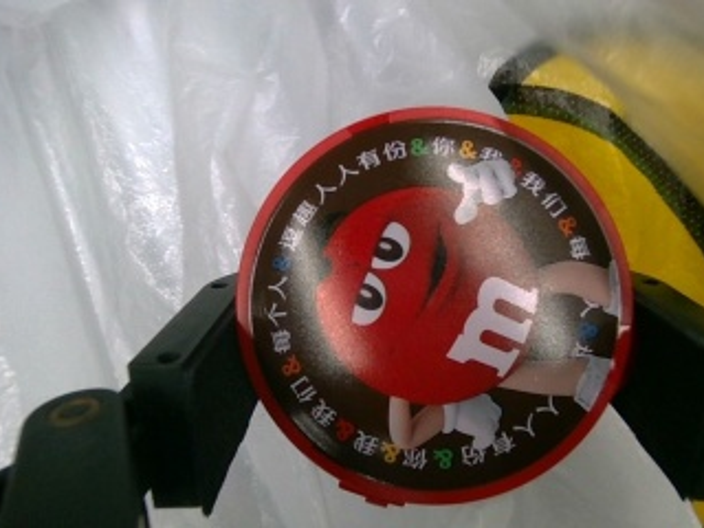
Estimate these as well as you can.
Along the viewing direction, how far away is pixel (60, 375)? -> I'd estimate 161 mm.
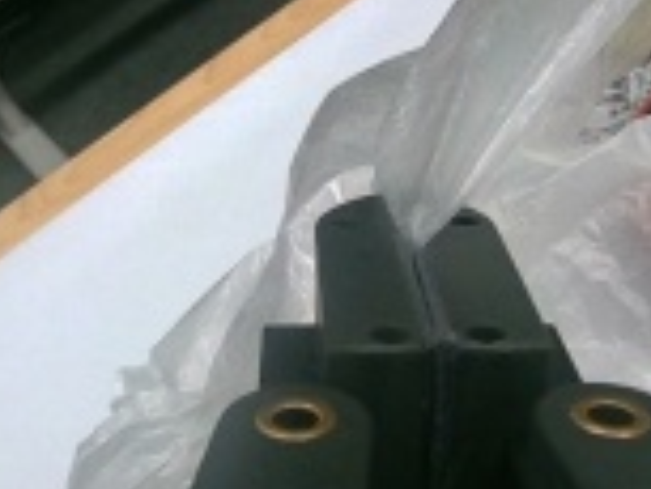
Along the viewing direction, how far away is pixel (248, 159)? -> I'd estimate 414 mm.
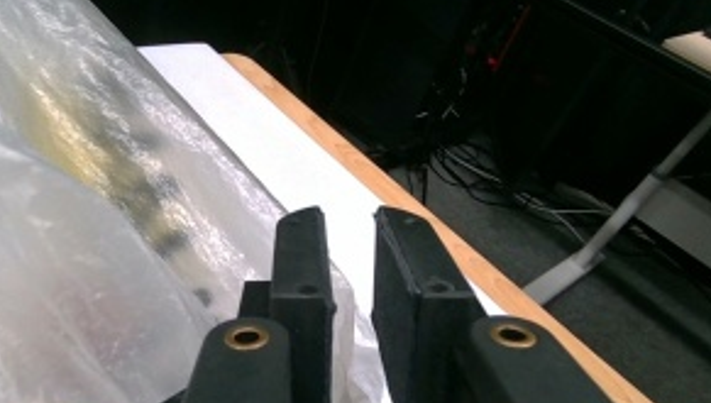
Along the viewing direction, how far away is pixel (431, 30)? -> I'd estimate 1503 mm.
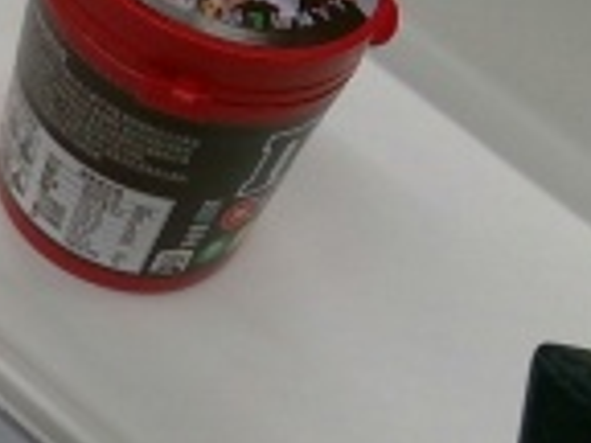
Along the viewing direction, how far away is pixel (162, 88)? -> I'd estimate 155 mm.
